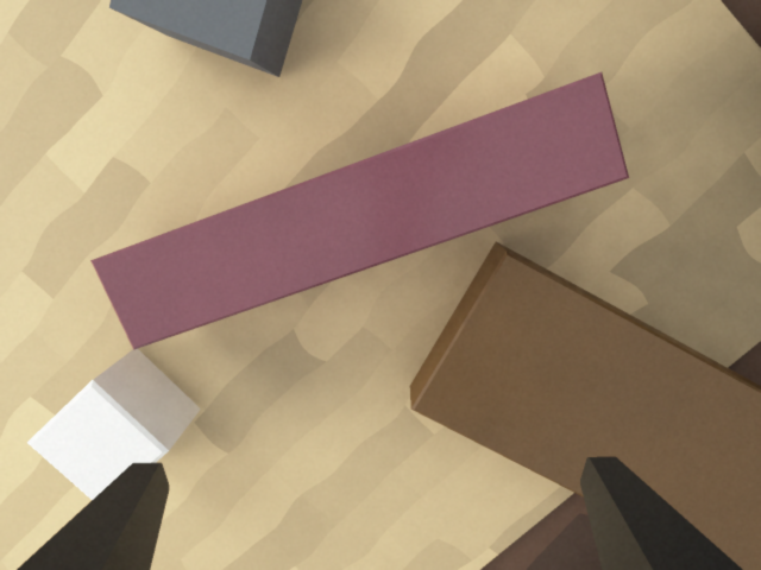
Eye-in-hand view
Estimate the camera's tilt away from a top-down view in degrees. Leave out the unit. 14
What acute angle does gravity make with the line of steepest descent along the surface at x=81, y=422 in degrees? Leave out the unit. 90
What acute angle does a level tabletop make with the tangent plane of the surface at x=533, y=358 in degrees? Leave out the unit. 0
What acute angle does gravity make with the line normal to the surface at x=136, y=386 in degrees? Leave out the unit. 90
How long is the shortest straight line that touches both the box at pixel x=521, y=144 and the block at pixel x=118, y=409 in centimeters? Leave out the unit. 2
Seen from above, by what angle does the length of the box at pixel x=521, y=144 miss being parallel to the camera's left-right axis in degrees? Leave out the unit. 20
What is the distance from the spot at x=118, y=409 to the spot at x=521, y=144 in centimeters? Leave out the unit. 14
